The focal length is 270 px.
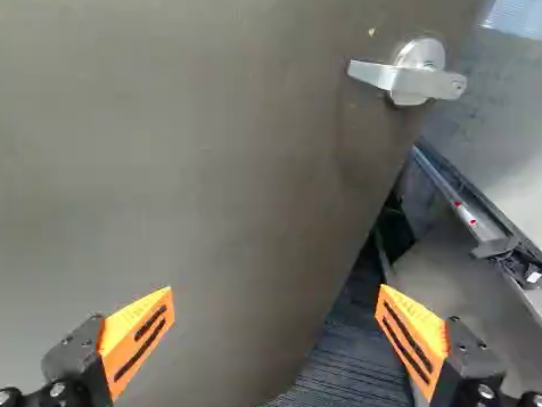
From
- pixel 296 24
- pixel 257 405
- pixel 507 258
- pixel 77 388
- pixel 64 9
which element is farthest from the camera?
pixel 257 405

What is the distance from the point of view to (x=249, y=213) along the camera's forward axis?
1.318ft

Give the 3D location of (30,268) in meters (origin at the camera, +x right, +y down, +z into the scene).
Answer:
(-0.283, 0.076, 0.307)

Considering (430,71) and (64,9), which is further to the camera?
(430,71)

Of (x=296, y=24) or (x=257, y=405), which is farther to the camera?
(x=257, y=405)

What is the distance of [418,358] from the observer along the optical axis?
0.418ft

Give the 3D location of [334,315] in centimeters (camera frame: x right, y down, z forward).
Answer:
(29.9, 53.3, 124.6)

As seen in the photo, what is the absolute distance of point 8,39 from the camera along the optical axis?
208mm

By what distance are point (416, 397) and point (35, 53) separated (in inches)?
52.02

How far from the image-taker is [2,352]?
1.154 ft

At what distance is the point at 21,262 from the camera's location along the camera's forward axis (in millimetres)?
299

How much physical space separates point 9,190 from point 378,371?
126.0 centimetres

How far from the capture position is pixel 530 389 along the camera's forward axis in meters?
0.646

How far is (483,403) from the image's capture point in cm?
9.2

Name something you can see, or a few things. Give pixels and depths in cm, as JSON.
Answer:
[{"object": "lever handle", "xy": [419, 75], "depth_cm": 32.2}]

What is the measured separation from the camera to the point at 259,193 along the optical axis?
15.36 inches

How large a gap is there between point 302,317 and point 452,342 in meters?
0.569

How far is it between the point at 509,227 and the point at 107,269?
932mm
